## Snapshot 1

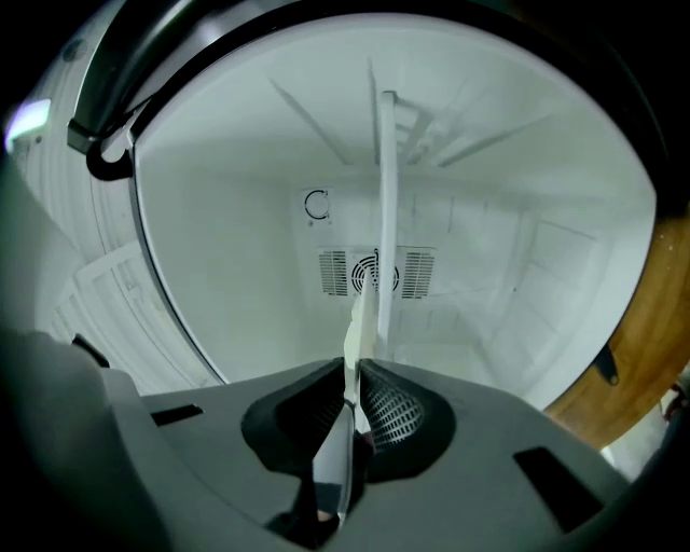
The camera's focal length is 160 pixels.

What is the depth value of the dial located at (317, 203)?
roughly 26.2 centimetres
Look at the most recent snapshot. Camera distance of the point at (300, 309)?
roughly 33.9 centimetres
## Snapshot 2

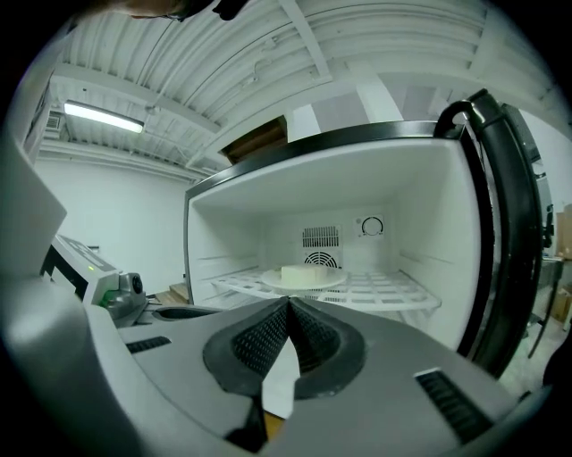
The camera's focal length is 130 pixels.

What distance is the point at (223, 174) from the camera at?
roughly 19.3 centimetres
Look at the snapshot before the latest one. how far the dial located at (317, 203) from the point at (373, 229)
roughly 10.6 centimetres
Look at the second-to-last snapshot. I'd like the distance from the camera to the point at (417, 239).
roughly 26.2 centimetres
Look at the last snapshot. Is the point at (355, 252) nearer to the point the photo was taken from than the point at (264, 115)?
yes
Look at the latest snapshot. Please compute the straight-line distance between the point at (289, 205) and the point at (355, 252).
roughly 19.3 centimetres
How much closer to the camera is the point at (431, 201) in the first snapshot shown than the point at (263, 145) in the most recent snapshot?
223.9 centimetres
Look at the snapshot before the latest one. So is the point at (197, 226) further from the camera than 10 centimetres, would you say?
yes
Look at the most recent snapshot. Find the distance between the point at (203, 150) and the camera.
roughly 230.0 centimetres
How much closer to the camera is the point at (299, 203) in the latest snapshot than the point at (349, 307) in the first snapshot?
6.5 centimetres
